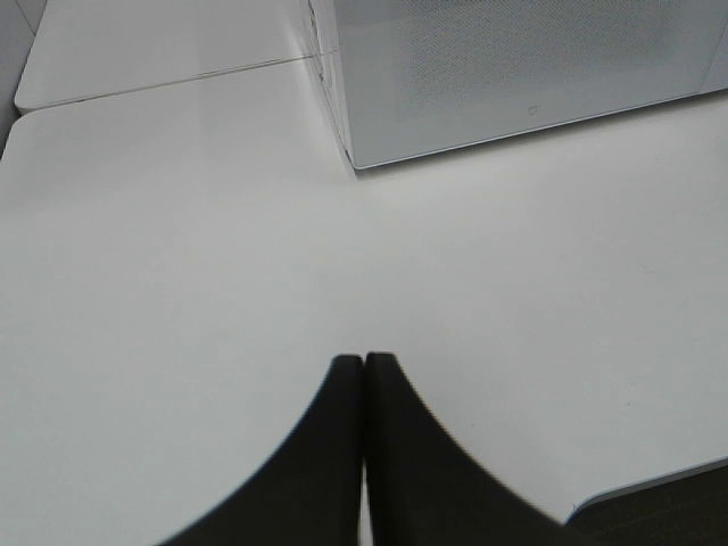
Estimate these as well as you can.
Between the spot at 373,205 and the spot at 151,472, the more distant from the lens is the spot at 373,205.
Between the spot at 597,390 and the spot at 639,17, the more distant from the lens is the spot at 639,17.
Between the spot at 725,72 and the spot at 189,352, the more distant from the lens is the spot at 725,72.
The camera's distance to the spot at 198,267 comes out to forty-nine centimetres.
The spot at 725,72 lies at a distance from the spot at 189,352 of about fifty-six centimetres.
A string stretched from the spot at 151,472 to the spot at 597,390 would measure thirty centimetres.
